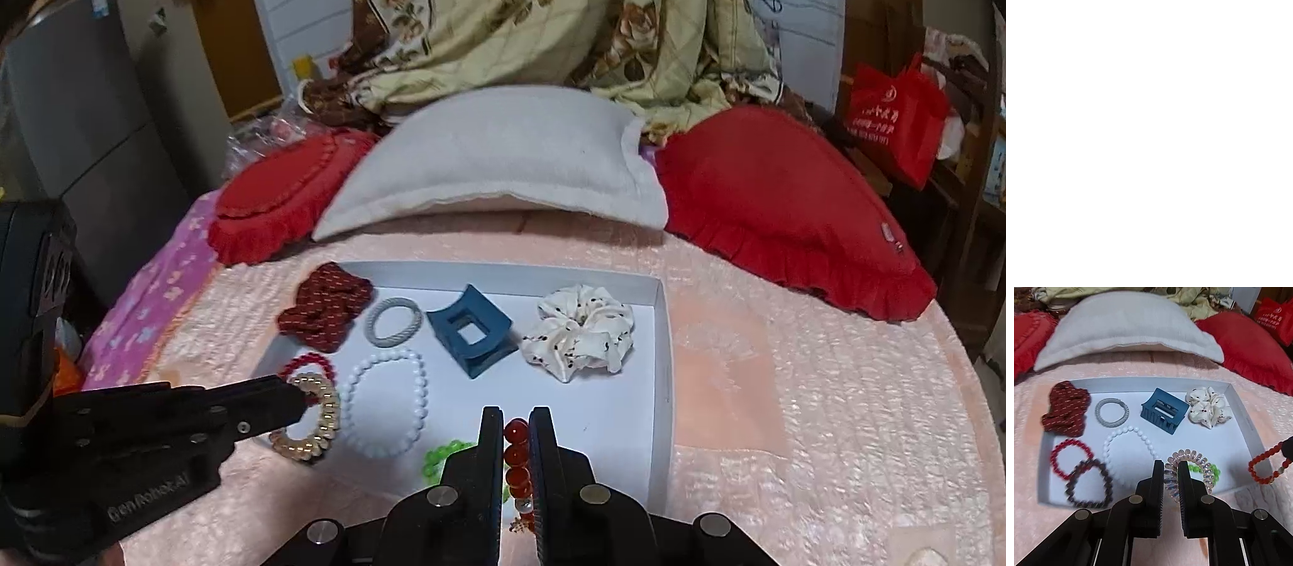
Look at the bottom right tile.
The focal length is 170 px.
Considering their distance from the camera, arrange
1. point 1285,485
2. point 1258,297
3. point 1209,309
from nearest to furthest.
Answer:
point 1285,485 < point 1209,309 < point 1258,297

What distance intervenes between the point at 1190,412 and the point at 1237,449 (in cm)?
10.7

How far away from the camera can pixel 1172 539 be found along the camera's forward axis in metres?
0.19

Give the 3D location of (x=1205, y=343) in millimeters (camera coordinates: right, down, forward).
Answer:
(111, -185, 341)

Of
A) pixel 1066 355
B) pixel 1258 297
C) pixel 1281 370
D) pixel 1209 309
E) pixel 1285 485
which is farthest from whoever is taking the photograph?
pixel 1258 297

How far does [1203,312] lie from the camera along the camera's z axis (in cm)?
73.8

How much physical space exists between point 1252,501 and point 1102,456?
0.787ft

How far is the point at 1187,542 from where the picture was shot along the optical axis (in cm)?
18.6

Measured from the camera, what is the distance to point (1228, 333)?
16.57 inches

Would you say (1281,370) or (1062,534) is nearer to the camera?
(1062,534)

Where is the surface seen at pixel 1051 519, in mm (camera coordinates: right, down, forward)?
(-138, 122, 177)

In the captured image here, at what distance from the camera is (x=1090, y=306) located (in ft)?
1.07

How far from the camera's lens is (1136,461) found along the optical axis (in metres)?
0.24

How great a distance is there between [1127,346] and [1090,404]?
0.14m

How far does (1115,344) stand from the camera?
31.0 centimetres

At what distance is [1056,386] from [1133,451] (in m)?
0.17

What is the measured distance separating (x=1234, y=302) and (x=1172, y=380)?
2.874ft

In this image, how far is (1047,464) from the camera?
210mm

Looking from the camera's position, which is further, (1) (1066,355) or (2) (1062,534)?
(1) (1066,355)

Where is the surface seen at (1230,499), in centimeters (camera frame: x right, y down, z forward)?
(11.2, 11.0, 22.4)

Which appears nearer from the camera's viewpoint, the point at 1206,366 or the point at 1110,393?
the point at 1110,393

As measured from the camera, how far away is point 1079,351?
12.35 inches

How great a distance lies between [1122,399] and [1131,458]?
11.2cm
